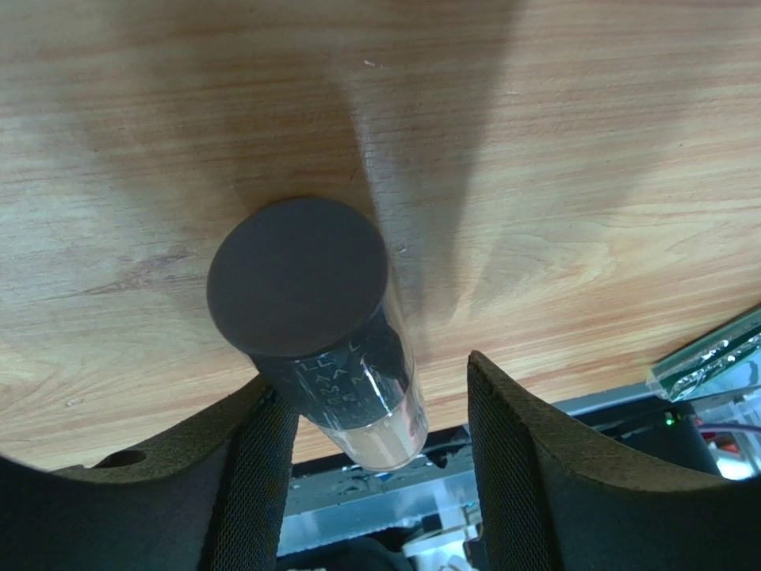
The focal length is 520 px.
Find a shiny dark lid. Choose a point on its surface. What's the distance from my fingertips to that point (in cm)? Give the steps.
Where the fingertips would meet: at (383, 356), depth: about 14.9 cm
Shiny dark lid: at (296, 282), depth: about 8.2 cm
Forward = object depth - fingertip depth = 8.2 - 14.9 = -6.7 cm
Right of the fingertips: about -1.4 cm
Down from the fingertips: about -2.0 cm
Total distance = sqrt(forward^2 + right^2 + down^2) = sqrt((-6.7)^2 + (-1.4)^2 + (-2.0)^2) = 7.1 cm
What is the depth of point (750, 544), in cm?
3.6
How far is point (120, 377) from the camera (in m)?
0.14
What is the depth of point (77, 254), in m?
0.09
